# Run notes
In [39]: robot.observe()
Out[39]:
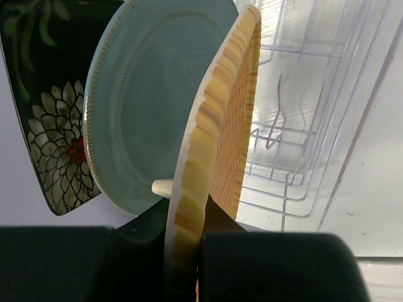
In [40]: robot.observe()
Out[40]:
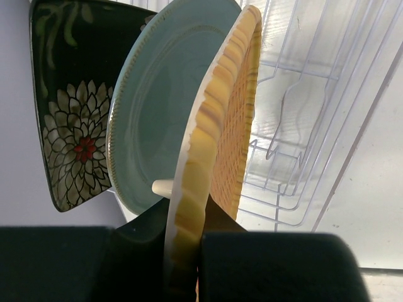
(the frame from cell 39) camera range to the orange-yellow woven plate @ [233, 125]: 0.190 m
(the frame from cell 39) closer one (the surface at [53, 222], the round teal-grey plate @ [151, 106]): the round teal-grey plate @ [151, 106]
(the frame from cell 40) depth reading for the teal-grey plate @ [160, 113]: 0.214 m
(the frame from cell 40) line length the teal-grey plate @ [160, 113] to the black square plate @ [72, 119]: 0.090 m
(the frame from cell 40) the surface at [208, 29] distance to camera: 0.215 m
